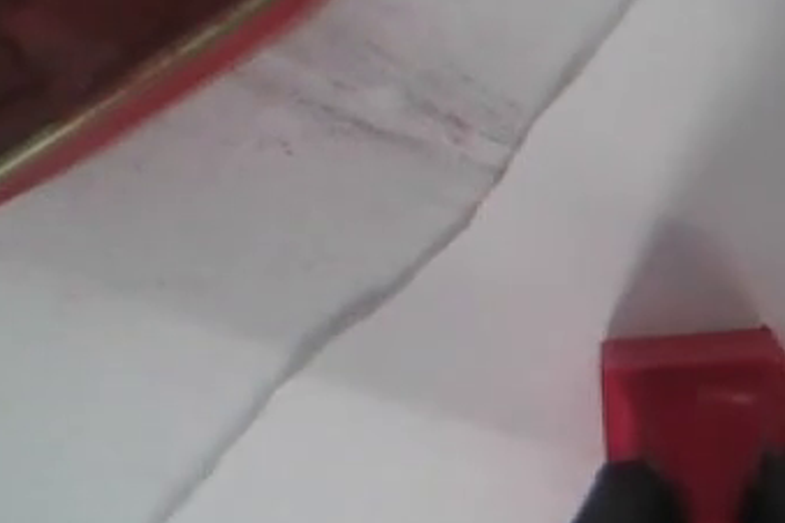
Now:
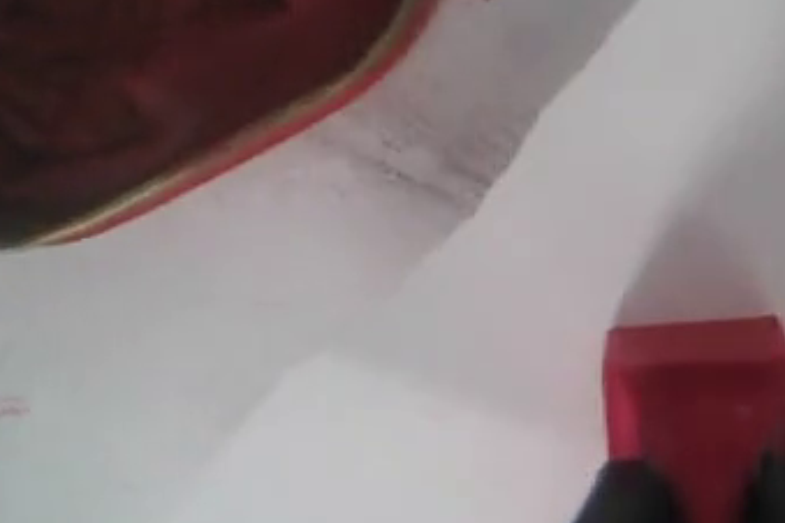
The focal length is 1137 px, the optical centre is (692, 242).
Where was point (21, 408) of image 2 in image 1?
out of view
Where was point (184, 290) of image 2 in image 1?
[110, 278]
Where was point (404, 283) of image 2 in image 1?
[373, 249]
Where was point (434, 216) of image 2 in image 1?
[402, 165]
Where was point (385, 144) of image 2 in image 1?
[336, 84]
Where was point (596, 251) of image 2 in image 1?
[598, 193]
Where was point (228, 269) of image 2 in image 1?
[160, 249]
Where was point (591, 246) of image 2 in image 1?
[592, 188]
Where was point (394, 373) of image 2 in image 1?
[371, 358]
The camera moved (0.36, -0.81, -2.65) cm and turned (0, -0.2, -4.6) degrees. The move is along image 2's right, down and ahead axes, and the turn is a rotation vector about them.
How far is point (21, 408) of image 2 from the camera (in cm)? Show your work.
Match in image 1: out of view, so can't triangulate
Depth ≈ 16.4 cm
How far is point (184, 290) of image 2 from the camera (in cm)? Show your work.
Match in image 1: (110, 278)
Lens distortion: small
Corrected for the turn = (110, 278) rotated by (0, 0.2, 4.6) degrees = (114, 231)
Disparity in x = 114 − 184 = -70 px
Pixels from centre = 114 − 692 = -578 px
Depth = (focal length × move right − pixels from centre × move ahead) / disparity = (1137 × 0.36 − (-578) × (-2.65)) / (-70) = (409.32 − 1531.7) / (-70) = -1122.38 / (-70) = 16.0 cm
